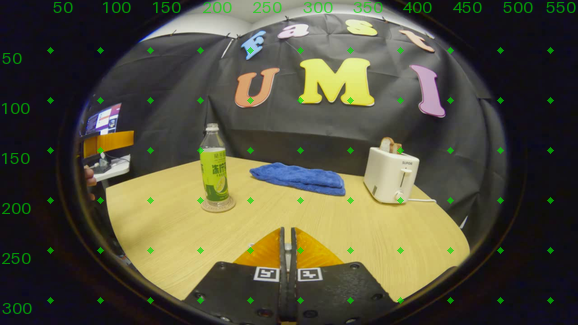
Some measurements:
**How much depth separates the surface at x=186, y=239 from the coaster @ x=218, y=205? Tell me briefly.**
13.5 cm farther.

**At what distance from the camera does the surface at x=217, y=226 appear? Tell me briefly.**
It's 24.1 cm away.

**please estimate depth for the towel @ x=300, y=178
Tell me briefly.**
I'd estimate 49.5 cm.

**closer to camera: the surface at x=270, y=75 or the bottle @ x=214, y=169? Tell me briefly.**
It looks like the bottle @ x=214, y=169 is nearer.

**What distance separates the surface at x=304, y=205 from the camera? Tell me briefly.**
The camera is 36.2 cm from the surface at x=304, y=205.

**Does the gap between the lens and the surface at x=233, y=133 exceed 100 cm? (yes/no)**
No.

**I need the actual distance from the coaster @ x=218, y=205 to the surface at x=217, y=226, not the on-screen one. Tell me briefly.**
approx 8.1 cm

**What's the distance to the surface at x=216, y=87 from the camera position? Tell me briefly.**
79.4 cm, roughly.

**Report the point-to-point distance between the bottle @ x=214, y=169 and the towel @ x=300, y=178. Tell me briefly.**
Straight line: 29.4 cm.

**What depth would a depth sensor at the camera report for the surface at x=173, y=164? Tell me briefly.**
I'd say 71.0 cm.

